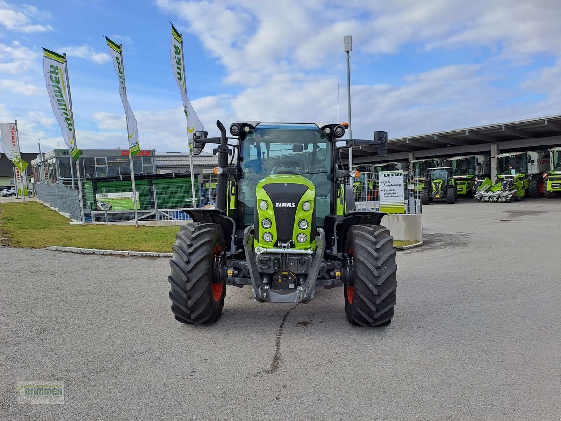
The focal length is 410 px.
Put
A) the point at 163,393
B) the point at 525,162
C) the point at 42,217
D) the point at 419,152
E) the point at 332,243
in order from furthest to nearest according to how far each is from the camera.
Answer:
the point at 419,152 > the point at 525,162 > the point at 42,217 > the point at 332,243 > the point at 163,393

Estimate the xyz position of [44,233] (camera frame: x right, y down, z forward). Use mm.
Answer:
(-7661, 750, 13422)

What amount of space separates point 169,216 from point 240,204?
12.3 m

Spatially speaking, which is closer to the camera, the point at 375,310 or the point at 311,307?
the point at 375,310

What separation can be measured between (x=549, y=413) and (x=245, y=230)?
3122mm

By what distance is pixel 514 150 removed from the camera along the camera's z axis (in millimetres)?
32875

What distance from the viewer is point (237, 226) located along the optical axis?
18.1 feet

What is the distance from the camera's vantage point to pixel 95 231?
13648 mm

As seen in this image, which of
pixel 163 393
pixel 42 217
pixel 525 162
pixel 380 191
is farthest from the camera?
pixel 525 162

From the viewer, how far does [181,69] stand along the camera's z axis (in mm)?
13938

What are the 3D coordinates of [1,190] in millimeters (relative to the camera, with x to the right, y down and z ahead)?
(-44699, -3179, 66250)

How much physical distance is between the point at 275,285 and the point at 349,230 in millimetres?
1173

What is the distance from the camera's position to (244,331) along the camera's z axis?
15.1ft

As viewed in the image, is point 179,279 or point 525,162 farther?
point 525,162

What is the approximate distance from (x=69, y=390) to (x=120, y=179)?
1667cm

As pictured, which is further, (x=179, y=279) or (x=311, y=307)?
(x=311, y=307)

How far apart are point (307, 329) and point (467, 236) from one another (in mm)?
9285

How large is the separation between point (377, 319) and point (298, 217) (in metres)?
1.39

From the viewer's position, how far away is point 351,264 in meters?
4.77

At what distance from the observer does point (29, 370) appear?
12.0ft

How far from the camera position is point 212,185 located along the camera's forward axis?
55.7ft

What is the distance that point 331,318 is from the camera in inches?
197

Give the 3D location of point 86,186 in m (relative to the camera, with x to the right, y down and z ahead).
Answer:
(-8.56, -1.04, 18.23)
